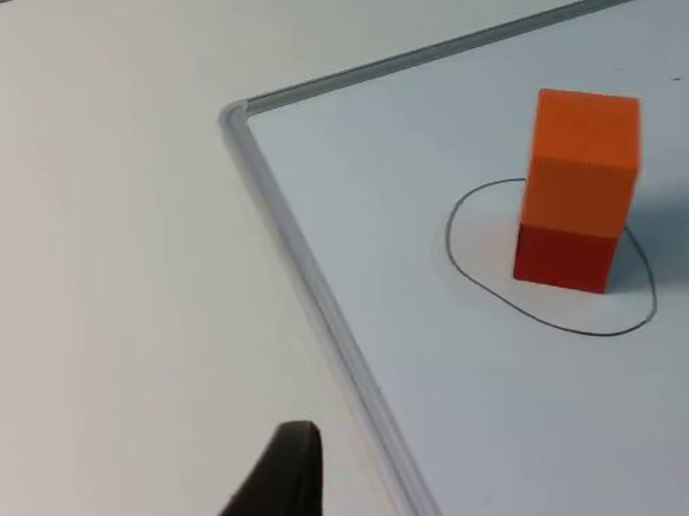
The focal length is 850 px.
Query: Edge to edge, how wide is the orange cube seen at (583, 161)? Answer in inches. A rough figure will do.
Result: 2 in.
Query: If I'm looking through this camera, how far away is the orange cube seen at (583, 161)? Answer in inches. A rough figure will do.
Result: 16 in.
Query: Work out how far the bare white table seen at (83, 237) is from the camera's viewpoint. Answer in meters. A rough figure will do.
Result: 0.52 m.
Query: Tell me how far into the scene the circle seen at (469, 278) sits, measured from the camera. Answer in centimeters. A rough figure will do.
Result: 48 cm.
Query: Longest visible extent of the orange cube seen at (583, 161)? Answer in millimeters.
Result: 108 mm.
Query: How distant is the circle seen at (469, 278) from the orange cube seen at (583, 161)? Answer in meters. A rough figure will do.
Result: 0.11 m.
